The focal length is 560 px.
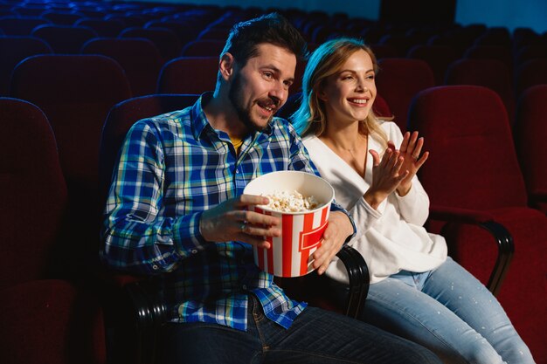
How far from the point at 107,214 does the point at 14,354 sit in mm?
348

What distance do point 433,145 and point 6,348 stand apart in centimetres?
144

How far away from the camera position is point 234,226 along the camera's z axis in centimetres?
106

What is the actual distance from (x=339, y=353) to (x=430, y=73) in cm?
218

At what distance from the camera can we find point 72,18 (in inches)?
217

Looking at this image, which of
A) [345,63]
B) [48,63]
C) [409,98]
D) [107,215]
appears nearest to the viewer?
[107,215]

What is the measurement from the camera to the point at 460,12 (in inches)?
420

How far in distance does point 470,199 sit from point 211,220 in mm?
1236

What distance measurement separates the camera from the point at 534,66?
374cm

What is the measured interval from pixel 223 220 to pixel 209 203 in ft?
0.78

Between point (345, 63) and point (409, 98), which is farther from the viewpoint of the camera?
point (409, 98)

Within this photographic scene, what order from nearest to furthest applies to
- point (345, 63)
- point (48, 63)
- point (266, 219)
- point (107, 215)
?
1. point (266, 219)
2. point (107, 215)
3. point (345, 63)
4. point (48, 63)

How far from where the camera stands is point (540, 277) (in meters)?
1.91

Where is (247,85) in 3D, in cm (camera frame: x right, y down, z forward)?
(-6, -23, 136)

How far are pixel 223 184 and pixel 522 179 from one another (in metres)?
1.32

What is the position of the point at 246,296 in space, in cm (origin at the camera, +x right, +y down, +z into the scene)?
(-6, 26, 129)

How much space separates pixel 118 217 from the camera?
1210mm

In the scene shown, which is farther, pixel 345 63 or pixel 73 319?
pixel 345 63

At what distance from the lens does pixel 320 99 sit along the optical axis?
172 centimetres

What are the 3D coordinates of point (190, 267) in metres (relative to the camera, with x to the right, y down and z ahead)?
(-0.19, 0.19, 1.26)

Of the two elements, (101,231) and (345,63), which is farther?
(345,63)

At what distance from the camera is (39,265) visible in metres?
1.38

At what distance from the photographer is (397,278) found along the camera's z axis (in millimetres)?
1565
